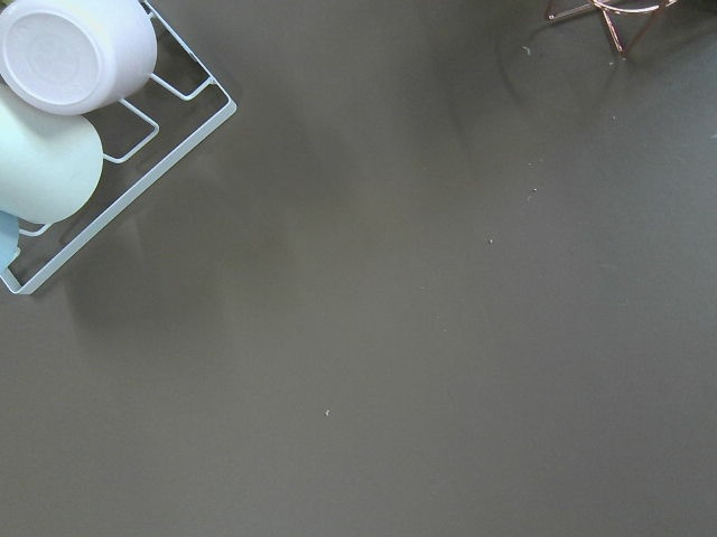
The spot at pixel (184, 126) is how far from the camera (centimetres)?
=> 41.3 centimetres.
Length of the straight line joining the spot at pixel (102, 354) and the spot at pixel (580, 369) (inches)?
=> 13.9 inches.
